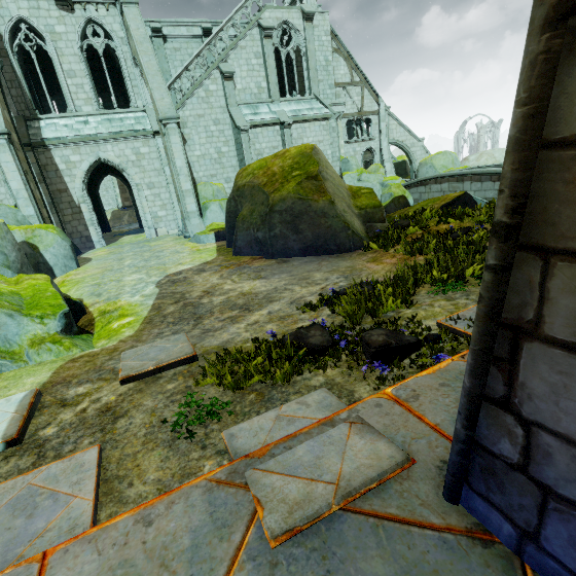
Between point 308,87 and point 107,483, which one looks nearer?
point 107,483

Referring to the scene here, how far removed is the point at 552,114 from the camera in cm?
110

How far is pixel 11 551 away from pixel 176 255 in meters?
12.0

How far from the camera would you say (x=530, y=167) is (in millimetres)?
1166

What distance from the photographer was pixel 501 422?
155cm

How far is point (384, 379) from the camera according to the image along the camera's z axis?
3472 millimetres

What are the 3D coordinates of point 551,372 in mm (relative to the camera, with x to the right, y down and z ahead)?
(1029, 334, 1295)

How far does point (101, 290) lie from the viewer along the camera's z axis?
9.86 metres

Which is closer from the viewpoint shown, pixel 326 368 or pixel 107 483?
pixel 107 483

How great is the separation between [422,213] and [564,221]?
9882 mm

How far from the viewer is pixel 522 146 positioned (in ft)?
3.79

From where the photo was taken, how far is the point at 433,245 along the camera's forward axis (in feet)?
24.3

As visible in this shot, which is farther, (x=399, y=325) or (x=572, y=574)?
(x=399, y=325)

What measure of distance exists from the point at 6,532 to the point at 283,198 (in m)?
9.58

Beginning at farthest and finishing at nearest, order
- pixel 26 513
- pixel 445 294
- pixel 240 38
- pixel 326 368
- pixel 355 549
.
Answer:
pixel 240 38
pixel 445 294
pixel 326 368
pixel 26 513
pixel 355 549

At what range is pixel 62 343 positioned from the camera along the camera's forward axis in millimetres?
5822

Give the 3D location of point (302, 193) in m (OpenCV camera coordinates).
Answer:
(0.46, -2.96, 10.54)

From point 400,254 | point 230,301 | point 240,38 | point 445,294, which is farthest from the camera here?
point 240,38

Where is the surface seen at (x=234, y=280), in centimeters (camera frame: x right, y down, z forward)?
(-146, -19, 882)

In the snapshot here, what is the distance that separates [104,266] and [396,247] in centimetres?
1141

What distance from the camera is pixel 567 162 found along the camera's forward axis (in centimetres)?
110

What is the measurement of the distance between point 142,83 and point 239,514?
2287cm

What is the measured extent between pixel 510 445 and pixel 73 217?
871 inches
